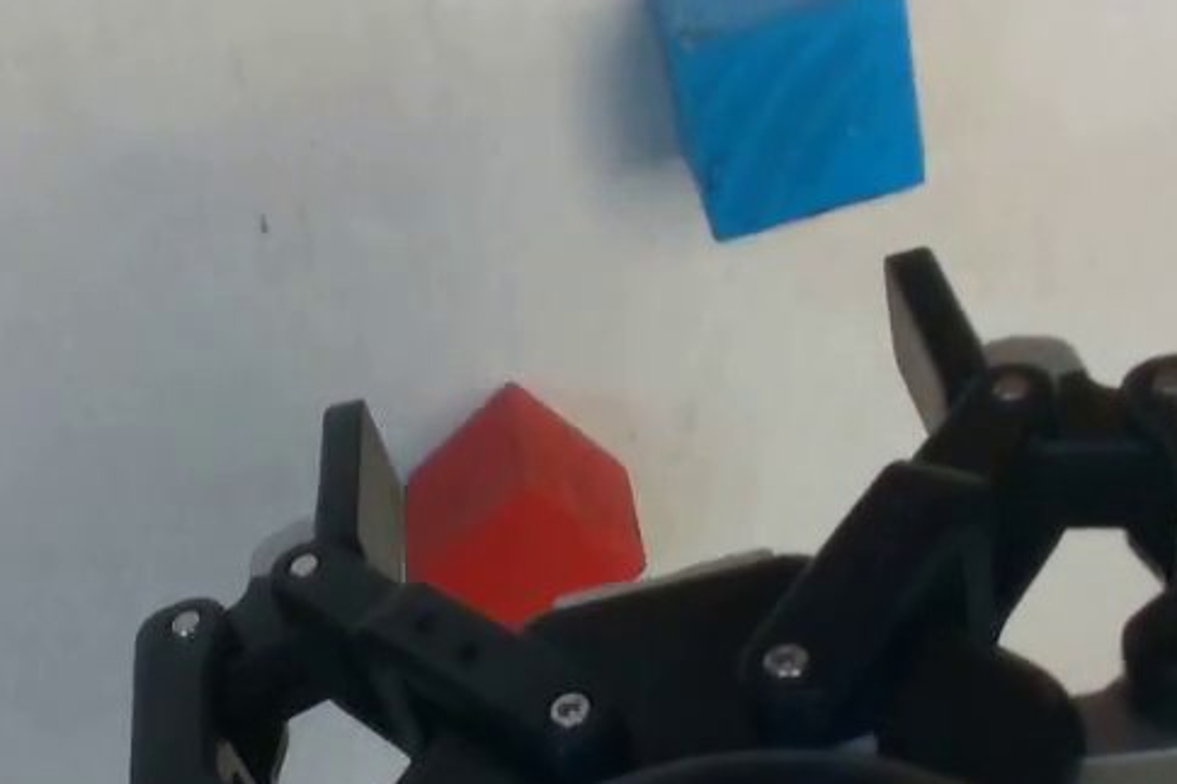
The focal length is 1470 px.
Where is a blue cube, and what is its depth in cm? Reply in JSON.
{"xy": [787, 86], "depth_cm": 32.2}
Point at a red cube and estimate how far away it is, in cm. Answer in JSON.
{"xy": [515, 520], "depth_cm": 39.9}
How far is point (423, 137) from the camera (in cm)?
38.0
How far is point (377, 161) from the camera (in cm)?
38.4
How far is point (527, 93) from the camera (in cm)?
37.4
